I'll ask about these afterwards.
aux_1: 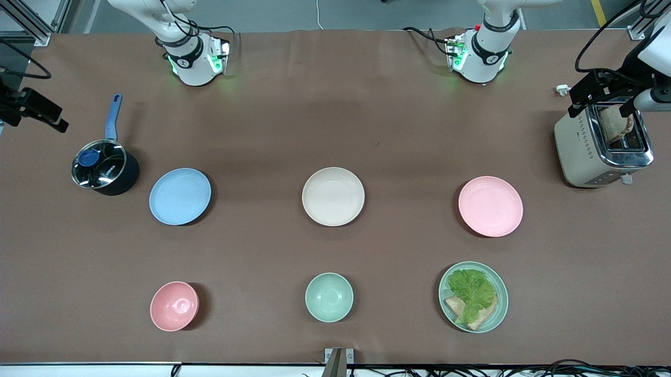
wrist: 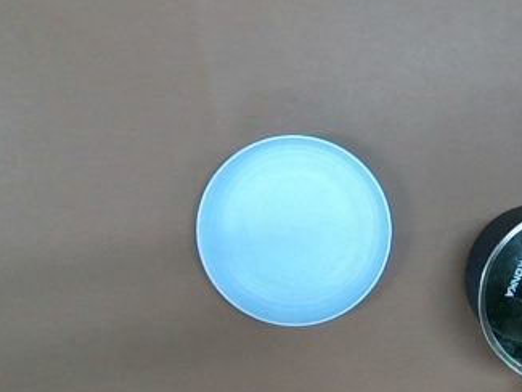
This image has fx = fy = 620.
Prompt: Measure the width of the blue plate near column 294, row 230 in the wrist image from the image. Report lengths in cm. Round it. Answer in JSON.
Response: {"answer_cm": 20}

